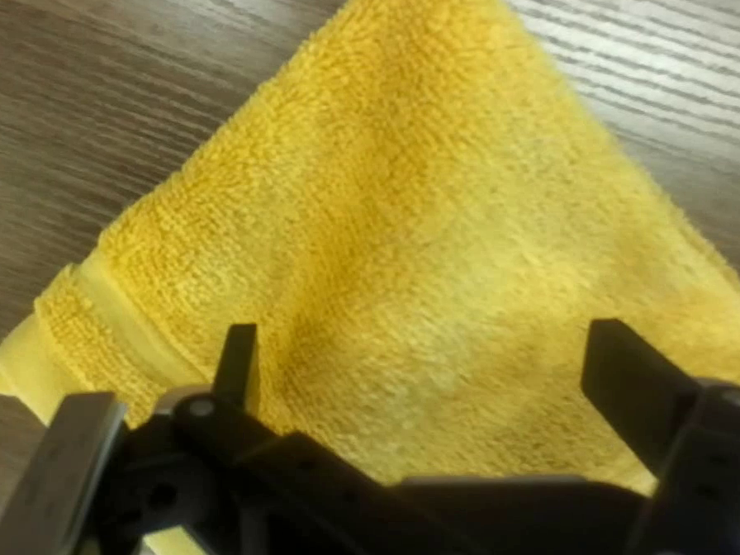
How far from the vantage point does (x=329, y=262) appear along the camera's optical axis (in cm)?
17.7

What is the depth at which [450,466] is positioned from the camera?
7.45 inches

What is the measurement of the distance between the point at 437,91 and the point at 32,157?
0.407 feet

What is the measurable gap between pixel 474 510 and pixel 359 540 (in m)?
0.02

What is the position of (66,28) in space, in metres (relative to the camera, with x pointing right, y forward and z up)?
(-0.091, 0.175, 0.075)

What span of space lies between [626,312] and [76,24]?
0.604 ft

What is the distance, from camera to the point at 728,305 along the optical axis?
184mm

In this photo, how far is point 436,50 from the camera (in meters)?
0.17

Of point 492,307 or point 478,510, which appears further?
point 492,307

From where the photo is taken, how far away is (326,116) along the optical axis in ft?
0.56

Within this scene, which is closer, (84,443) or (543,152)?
(84,443)

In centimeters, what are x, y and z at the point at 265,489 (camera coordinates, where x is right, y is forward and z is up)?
(-1.5, 8.7, -3.1)

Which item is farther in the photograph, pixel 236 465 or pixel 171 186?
pixel 171 186

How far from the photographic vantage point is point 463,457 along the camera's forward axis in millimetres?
189

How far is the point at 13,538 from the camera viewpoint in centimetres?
7.7

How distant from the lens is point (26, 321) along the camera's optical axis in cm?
17.3

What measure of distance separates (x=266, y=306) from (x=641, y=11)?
135mm

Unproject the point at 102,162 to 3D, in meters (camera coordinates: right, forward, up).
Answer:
(-0.082, 0.181, 0.035)

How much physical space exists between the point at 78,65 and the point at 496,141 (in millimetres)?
126

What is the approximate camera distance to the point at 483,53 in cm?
17.0

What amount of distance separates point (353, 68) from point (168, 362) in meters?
0.10
